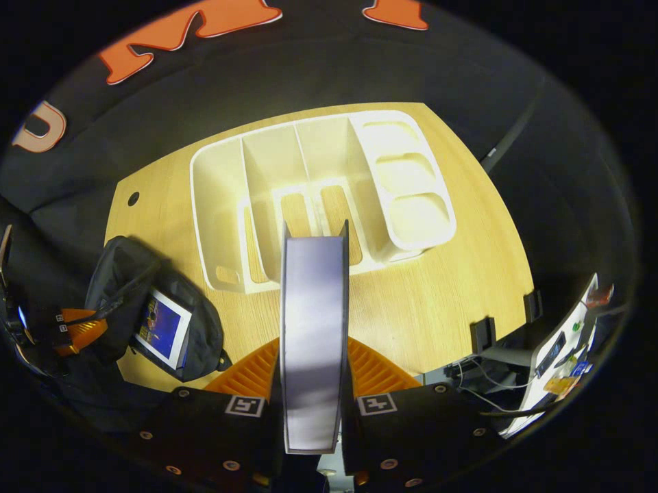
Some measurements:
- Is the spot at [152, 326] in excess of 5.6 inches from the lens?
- yes
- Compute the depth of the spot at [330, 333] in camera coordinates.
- Estimated at 4.3 inches.
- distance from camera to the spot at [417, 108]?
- Roughly 19.6 inches.
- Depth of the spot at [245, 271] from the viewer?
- Close to 15.1 inches.
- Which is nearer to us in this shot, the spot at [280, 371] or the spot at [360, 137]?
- I'd say the spot at [280, 371].
